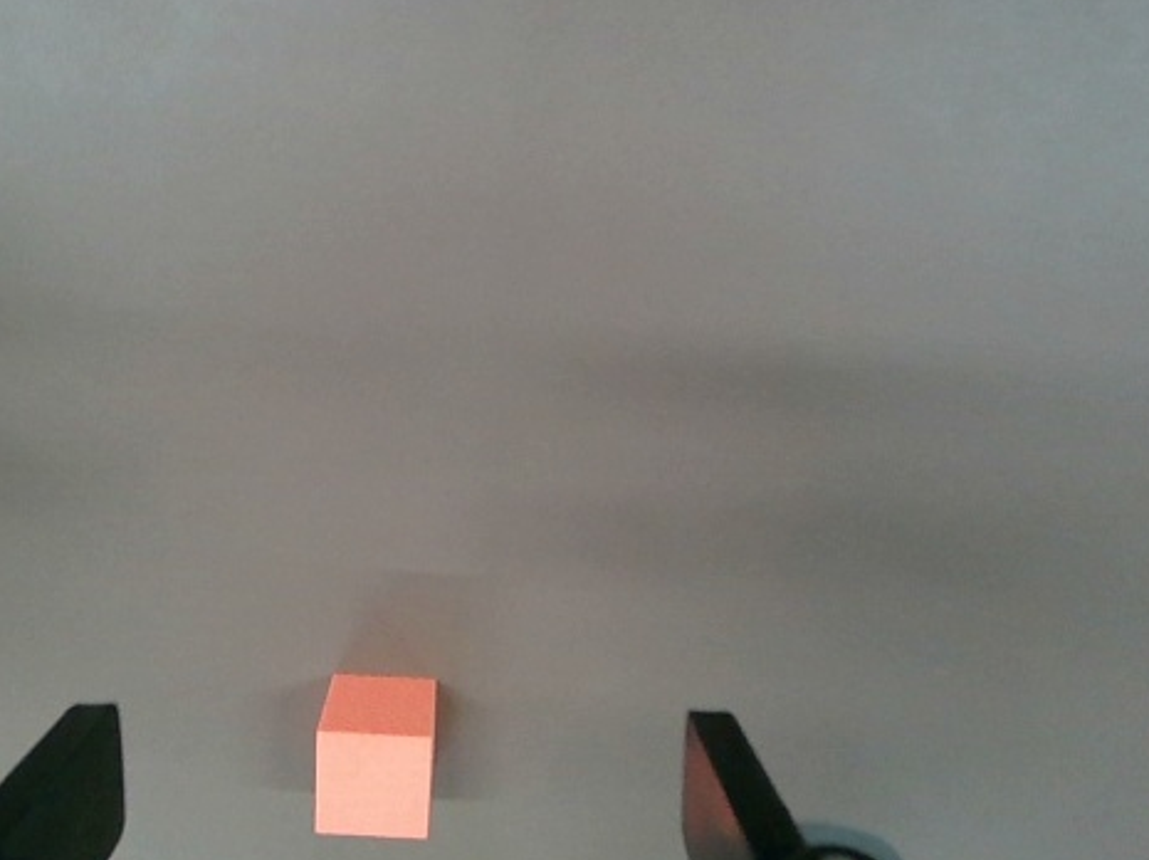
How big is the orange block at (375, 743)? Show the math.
True size ≈ 8.2 cm
Edge pixels: (371, 836), (379, 676)
Size in the image = √((379 − 371)² + (836 − 676)²) = 160 px
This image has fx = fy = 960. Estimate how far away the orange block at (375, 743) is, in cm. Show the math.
Distance from the camera = focal length × true size / size in the image = 960 × 8.2 / 160 = 49.2 cm
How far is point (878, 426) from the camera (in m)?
0.510
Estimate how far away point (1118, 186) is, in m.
0.480
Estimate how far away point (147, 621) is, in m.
0.537
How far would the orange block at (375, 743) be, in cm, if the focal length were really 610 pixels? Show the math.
Distance from the camera = focal length × true size / size in the image = 610 × 8.2 / 160 = 31.3 cm
